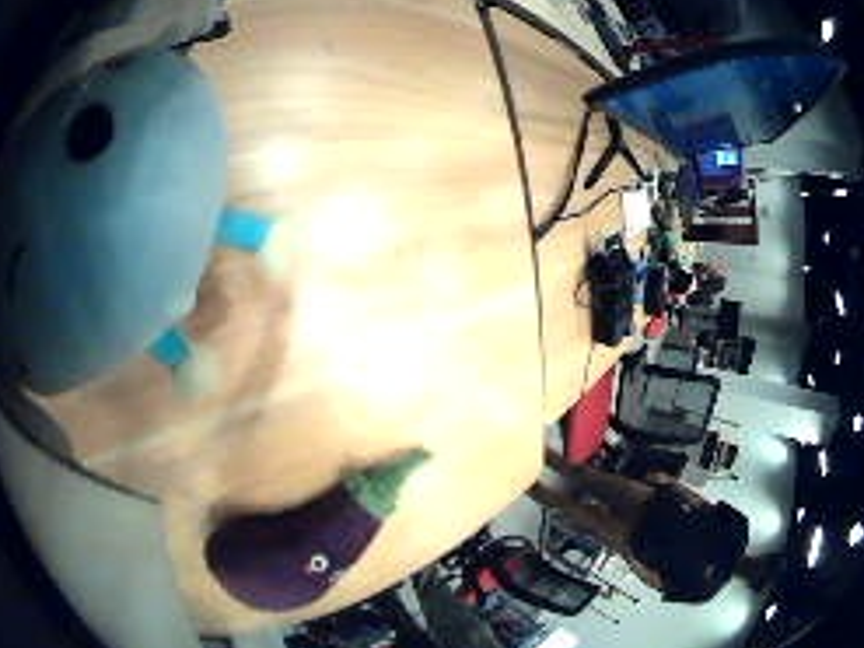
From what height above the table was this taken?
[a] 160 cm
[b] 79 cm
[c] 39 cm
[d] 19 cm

d

